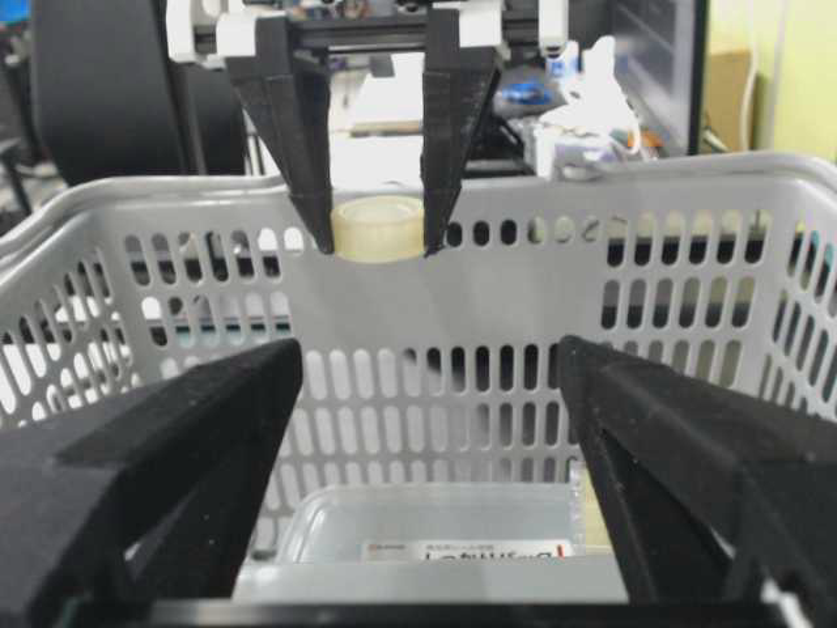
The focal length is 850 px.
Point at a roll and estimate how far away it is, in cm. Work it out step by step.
Position in the image: (378, 228)
Opposite edges: (334, 228), (421, 228)
Size in pixels = 421 − 334 = 87 px
Real size ≈ 2.9 cm
Depth = focal length × real size ÷ size in pixels = 850 × 2.9 ÷ 87 = 28.3 cm
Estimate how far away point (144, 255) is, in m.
0.391
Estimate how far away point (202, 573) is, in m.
0.118
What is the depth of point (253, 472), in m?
0.133
